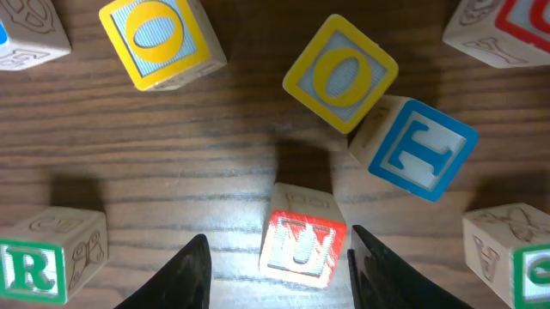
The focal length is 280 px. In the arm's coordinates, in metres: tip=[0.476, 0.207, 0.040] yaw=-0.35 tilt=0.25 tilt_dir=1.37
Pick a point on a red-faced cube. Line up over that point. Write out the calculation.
Red-faced cube: at (304, 239)
Going straight down, the gripper lands at: (273, 235)
Error right in the picture ≈ 0.012 m
Error up in the picture ≈ -0.001 m
Picture right, in the arm's axes = (cos(yaw), sin(yaw)) = (cos(-0.35), sin(-0.35)) = (0.939, -0.343)
Picture up, in the arm's axes = (-sin(yaw), cos(yaw)) = (0.343, 0.939)
Move = error right × picture right + error up × picture up = 0.012 × (0.939, -0.343) + (-0.001) × (0.343, 0.939) = (0.011, -0.005) m
Goal = tip + move = (0.476, 0.207) + (0.011, -0.005) = (0.487, 0.202) m
Distance to move = √(0.011² + (-0.005)²) = 0.012 m
Lined up already (within 0.02 m)? 0.012 < 0.02, so yes
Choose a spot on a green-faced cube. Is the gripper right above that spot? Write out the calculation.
Green-faced cube: at (54, 245)
Going straight down, the gripper lands at: (273, 235)
Error right in the picture ≈ -0.090 m
Error up in the picture ≈ -0.007 m
Picture right, in the arm's axes = (cos(yaw), sin(yaw)) = (cos(-0.35), sin(-0.35)) = (0.939, -0.343)
Picture up, in the arm's axes = (-sin(yaw), cos(yaw)) = (0.343, 0.939)
Move = error right × picture right + error up × picture up = -0.090 × (0.939, -0.343) + (-0.007) × (0.343, 0.939) = (-0.087, 0.024) m
Goal = tip + move = (0.476, 0.207) + (-0.087, 0.024) = (0.389, 0.231) m
Distance to move = √((-0.087)² + 0.024²) = 0.090 m
Lined up (within 0.02 m)? 0.090 ≥ 0.02, so no
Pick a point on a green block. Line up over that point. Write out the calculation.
Green block: at (33, 282)
Going straight down, the gripper lands at: (273, 235)
Error right in the picture ≈ -0.102 m
Error up in the picture ≈ -0.026 m
Picture right, in the arm's axes = (cos(yaw), sin(yaw)) = (cos(-0.35), sin(-0.35)) = (0.939, -0.343)
Picture up, in the arm's axes = (-sin(yaw), cos(yaw)) = (0.343, 0.939)
Move = error right × picture right + error up × picture up = -0.102 × (0.939, -0.343) + (-0.026) × (0.343, 0.939) = (-0.105, 0.011) m
Goal = tip + move = (0.476, 0.207) + (-0.105, 0.011) = (0.371, 0.218) m
Distance to move = √((-0.105)² + 0.011²) = 0.106 m
Lined up already (within 0.02 m)? 0.106 ≥ 0.02, so no
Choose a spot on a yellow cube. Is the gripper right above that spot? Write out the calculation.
Yellow cube: at (340, 76)
Going straight down, the gripper lands at: (273, 235)
Error right in the picture ≈ 0.023 m
Error up in the picture ≈ 0.059 m
Picture right, in the arm's axes = (cos(yaw), sin(yaw)) = (cos(-0.35), sin(-0.35)) = (0.939, -0.343)
Picture up, in the arm's axes = (-sin(yaw), cos(yaw)) = (0.343, 0.939)
Move = error right × picture right + error up × picture up = 0.023 × (0.939, -0.343) + 0.059 × (0.343, 0.939) = (0.042, 0.048) m
Goal = tip + move = (0.476, 0.207) + (0.042, 0.048) = (0.518, 0.255) m
Distance to move = √(0.042² + 0.048²) = 0.064 m
Lined up (within 0.02 m)? 0.064 ≥ 0.02, so no
